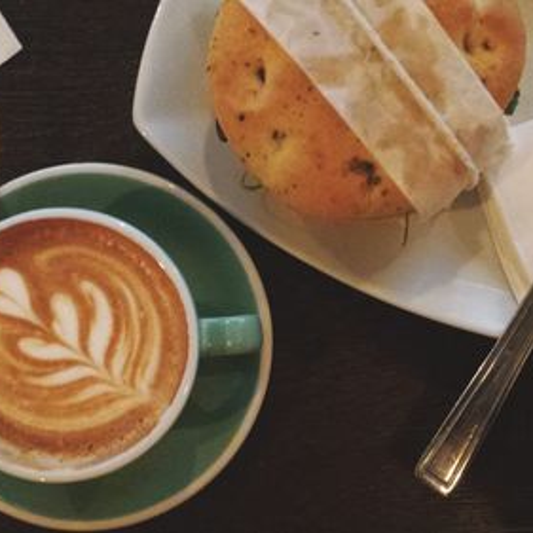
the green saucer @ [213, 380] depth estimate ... 49.5 cm
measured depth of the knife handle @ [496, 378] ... 49.1 cm
